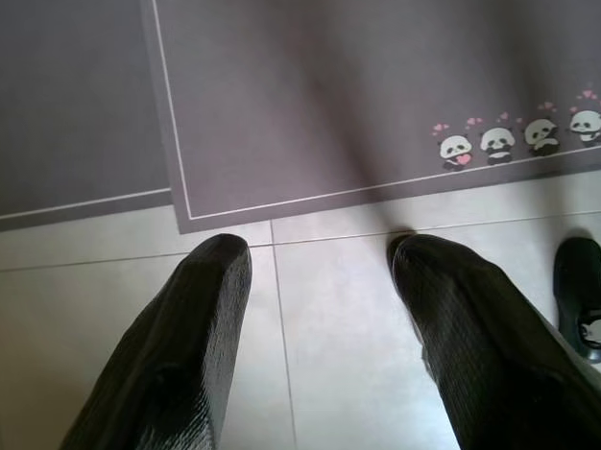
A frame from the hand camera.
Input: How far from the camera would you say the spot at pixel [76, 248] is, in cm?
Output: Close to 76.6 cm.
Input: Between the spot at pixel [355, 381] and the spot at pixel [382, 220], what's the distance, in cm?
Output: I get 28.9 cm.
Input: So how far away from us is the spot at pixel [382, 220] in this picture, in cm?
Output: The camera is 65.1 cm from the spot at pixel [382, 220].
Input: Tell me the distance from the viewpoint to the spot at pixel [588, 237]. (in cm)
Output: The depth is 61.6 cm.
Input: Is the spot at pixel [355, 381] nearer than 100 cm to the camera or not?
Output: Yes
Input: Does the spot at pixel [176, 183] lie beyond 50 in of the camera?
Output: No
